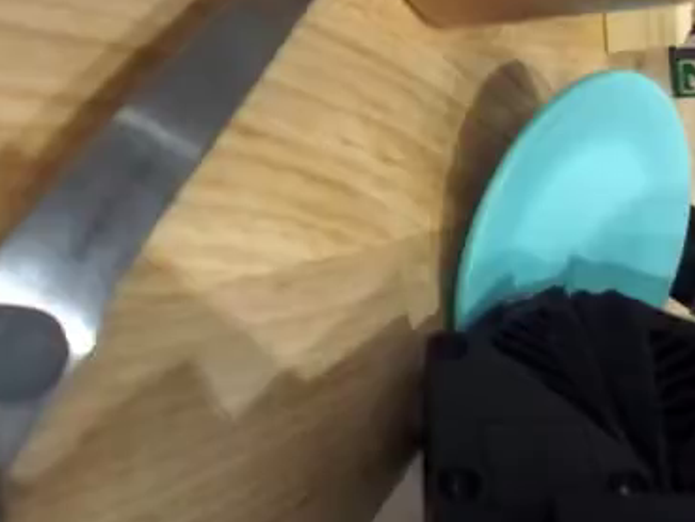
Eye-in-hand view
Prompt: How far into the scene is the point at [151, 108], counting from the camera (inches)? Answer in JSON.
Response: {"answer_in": 3.5}

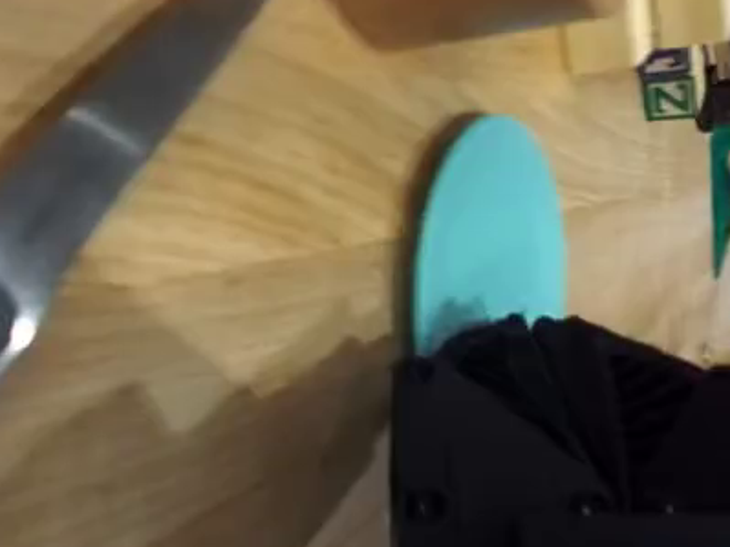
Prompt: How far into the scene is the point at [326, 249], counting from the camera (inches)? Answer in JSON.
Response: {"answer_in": 6.1}

